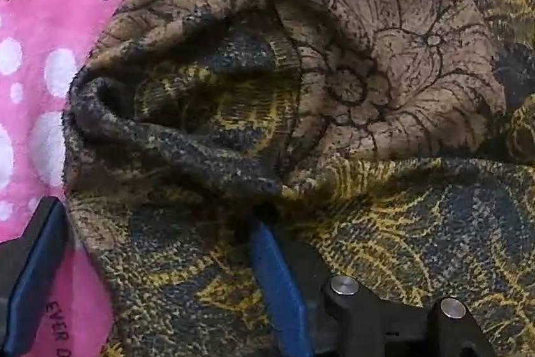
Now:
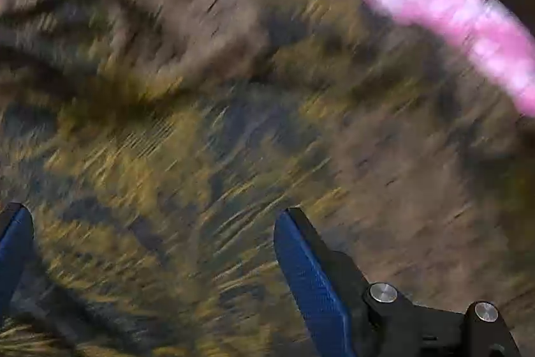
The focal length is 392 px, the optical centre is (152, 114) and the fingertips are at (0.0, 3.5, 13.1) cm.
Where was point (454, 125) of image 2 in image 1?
out of view
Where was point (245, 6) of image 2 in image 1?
[479, 30]
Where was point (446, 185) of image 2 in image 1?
out of view
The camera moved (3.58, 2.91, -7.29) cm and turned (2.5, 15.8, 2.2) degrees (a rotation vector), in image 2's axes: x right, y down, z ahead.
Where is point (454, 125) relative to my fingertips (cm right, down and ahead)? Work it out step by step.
Match in image 1: out of view, so can't triangulate
Estimated depth ≈ 21.7 cm
Right of the camera ≈ 21.5 cm
Down from the camera ≈ 0.8 cm
Offset = (right, down, depth) − fingertips = (21.5, 0.8, 21.7) − (0.0, 3.5, 13.1) = (21.5, -2.7, 8.6) cm
Is that point where the fingertips would close? no
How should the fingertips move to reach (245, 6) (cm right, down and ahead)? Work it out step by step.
Match in image 1: (479, 30)
Lens distortion: too large to triangulate
Estimated depth ≈ 20.8 cm
Right of the camera ≈ 5.2 cm
Down from the camera ≈ -6.0 cm
Offset = (right, down, depth) − fingertips = (5.2, -6.0, 20.8) − (0.0, 3.5, 13.1) = (5.2, -9.5, 7.7) cm
Is that point where the fingertips would close? no
